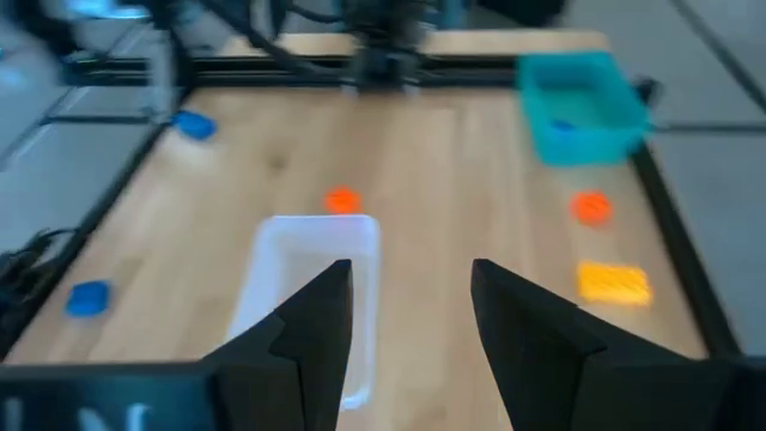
To bring the tool in line with the yellow block at pixel column 615, row 285, nudge it right.
The gripper, to aim squarely at the yellow block at pixel column 615, row 285, must move in the image down.
Along the tool axis, the yellow block at pixel column 615, row 285 sits beyond the tool tip by 253 mm.
